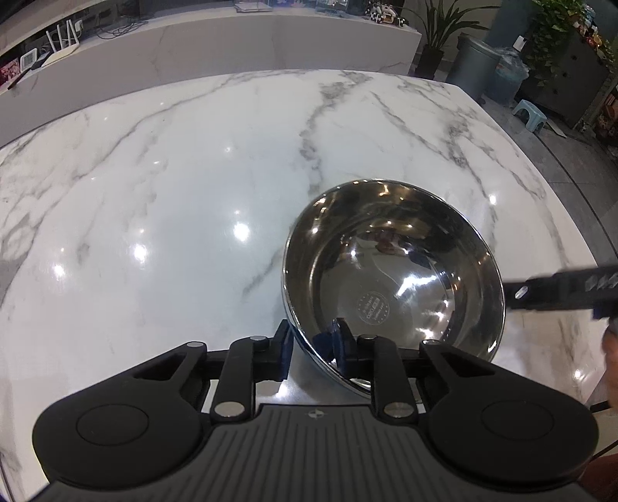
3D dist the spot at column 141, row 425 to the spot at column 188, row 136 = 29.4 centimetres.
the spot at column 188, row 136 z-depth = 26.9 centimetres.
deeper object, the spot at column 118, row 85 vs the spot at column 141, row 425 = The spot at column 118, row 85.
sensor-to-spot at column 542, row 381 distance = 18.9 centimetres.
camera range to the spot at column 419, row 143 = 32.4 centimetres.
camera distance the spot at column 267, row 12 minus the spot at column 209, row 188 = 67.5 centimetres.
